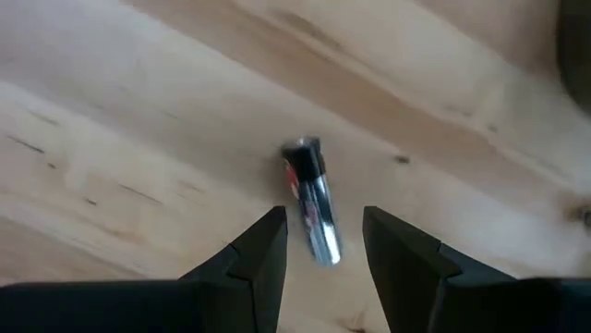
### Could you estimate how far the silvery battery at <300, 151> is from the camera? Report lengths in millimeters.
It's about 110 millimeters away.

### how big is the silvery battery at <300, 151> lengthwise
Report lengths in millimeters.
Roughly 53 millimeters at its longest.

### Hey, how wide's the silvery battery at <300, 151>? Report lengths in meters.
The silvery battery at <300, 151>: about 0.012 meters.

